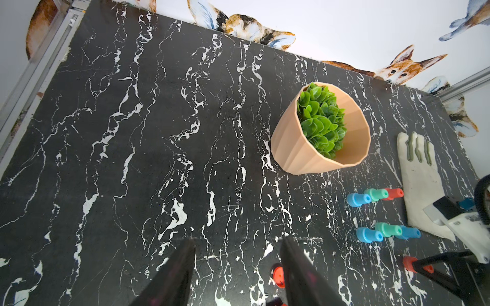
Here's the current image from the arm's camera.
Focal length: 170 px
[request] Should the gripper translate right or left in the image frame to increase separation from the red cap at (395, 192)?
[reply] left
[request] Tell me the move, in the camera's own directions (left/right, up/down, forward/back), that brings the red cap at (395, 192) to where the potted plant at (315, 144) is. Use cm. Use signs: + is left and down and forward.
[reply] [21.8, -9.3, -10.8]
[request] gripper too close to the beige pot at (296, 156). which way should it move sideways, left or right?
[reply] left
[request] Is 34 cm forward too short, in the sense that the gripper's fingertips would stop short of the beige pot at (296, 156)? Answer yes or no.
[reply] no
